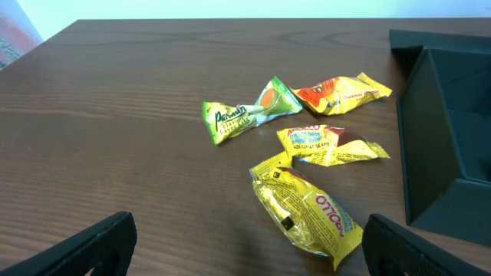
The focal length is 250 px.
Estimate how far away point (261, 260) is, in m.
0.210
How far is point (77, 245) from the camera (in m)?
0.066
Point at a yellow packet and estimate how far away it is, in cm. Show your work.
Position in the image: (319, 227)
Edge pixels: (257, 166), (346, 254)
Size in pixels = √((346 − 257)² + (254 − 166)²) = 125 px
Physical size ≈ 10.4 cm
Distance = focal length × physical size / size in pixels = 250 × 10.4 / 125 = 20.8 cm
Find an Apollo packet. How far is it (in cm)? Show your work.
Position in the image: (326, 146)
Edge pixels: (331, 127), (335, 164)
Size in pixels = √((335 − 331)² + (164 − 127)²) = 37 px
Physical size ≈ 4.1 cm
Distance = focal length × physical size / size in pixels = 250 × 4.1 / 37 = 27.7 cm
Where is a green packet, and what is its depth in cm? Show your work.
Position in the image: (229, 119)
Edge pixels: (206, 124), (289, 91)
Size in pixels = √((289 − 206)² + (124 − 91)²) = 89 px
Physical size ≈ 11.3 cm
Distance = focal length × physical size / size in pixels = 250 × 11.3 / 89 = 31.7 cm
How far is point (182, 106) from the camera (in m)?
0.361
